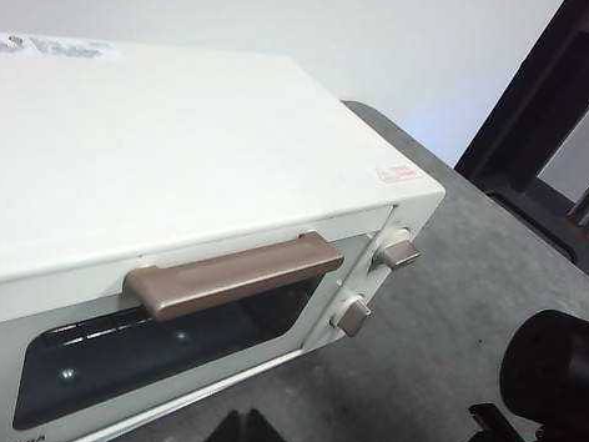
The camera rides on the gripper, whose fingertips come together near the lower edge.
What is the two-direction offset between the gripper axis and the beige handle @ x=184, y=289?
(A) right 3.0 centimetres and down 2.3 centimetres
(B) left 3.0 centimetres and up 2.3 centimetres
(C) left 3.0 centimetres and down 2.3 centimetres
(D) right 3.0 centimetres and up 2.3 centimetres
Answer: C
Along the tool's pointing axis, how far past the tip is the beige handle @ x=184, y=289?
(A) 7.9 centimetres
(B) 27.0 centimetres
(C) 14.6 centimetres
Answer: C
